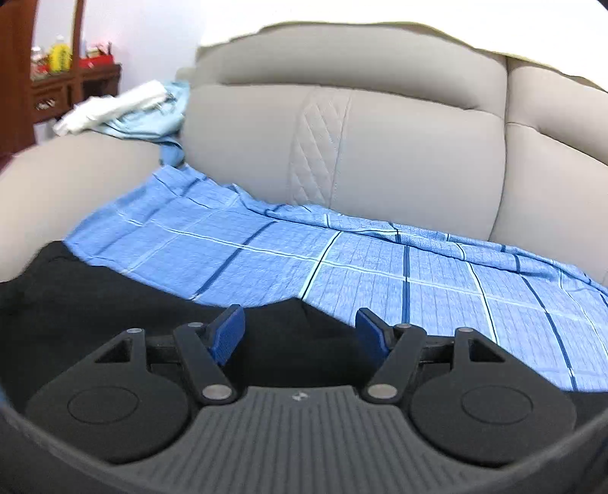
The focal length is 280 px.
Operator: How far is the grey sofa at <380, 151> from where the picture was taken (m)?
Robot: around 0.467 meters
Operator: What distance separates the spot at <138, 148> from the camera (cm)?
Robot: around 55.8 centimeters
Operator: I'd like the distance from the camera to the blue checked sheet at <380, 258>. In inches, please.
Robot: around 14.8 inches
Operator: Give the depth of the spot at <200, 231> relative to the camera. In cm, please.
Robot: around 42.5 centimeters
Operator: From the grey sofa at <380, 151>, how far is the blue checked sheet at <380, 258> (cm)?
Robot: around 20.6 centimeters
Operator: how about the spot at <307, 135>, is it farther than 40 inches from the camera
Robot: no
